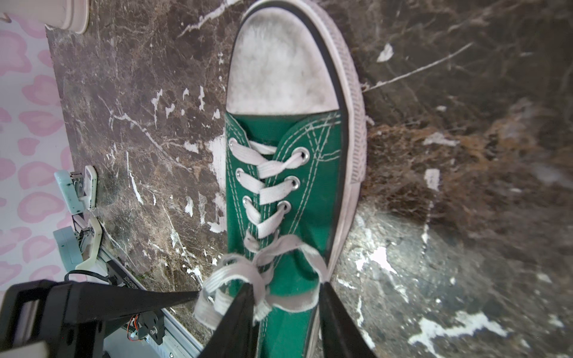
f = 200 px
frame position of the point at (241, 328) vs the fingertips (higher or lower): lower
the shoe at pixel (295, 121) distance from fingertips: 3 inches
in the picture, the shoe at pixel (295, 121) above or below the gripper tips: above
